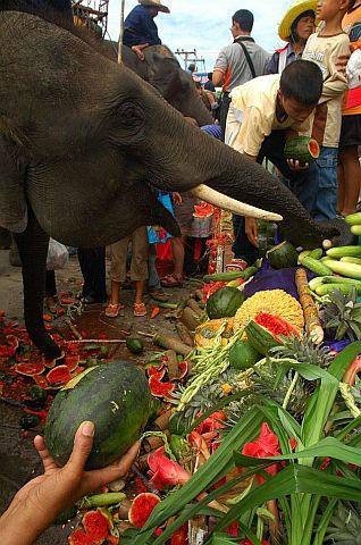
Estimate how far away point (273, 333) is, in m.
2.717
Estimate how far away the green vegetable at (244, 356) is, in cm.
277.1
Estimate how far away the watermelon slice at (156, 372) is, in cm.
374.4
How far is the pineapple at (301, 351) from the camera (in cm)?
239.6
